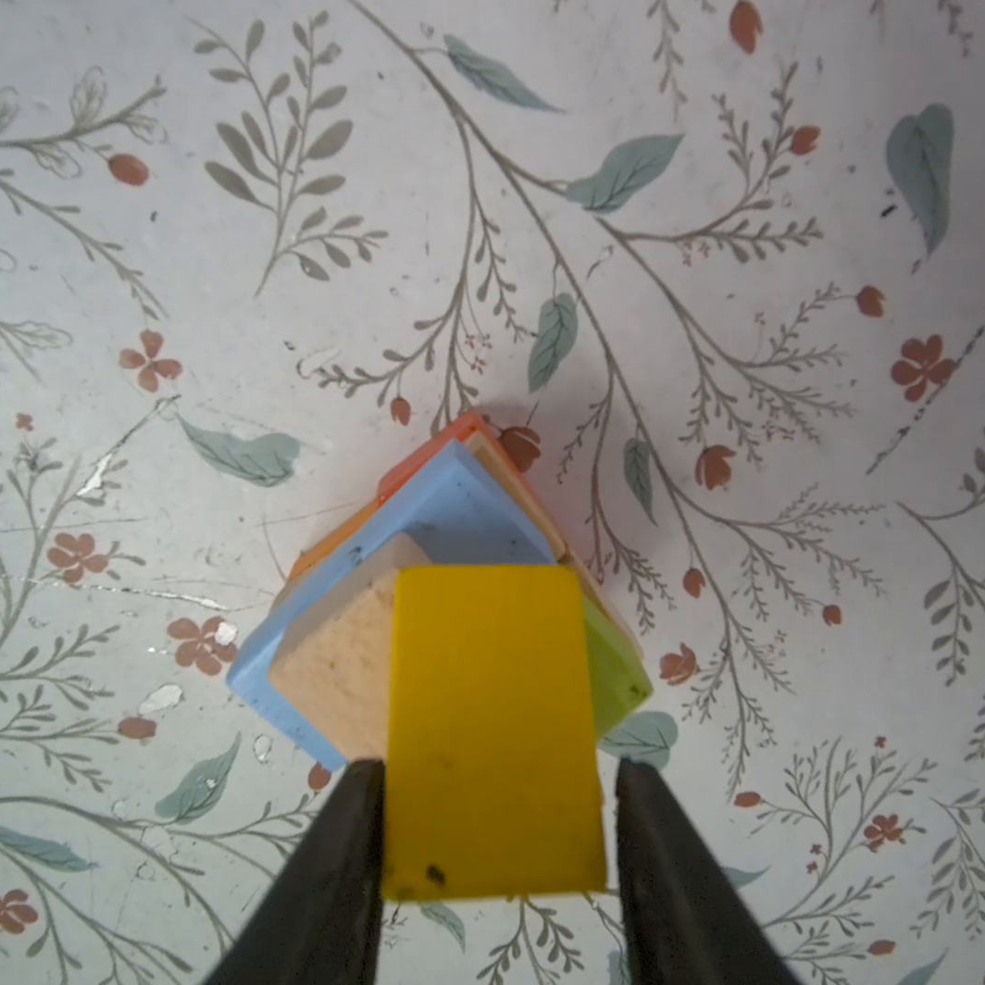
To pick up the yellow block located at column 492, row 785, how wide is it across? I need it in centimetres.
2.8 centimetres
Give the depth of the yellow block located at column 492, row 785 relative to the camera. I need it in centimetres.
8.3 centimetres
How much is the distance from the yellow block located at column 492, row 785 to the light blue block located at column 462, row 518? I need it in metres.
0.043 metres
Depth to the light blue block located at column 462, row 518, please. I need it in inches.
4.5 inches
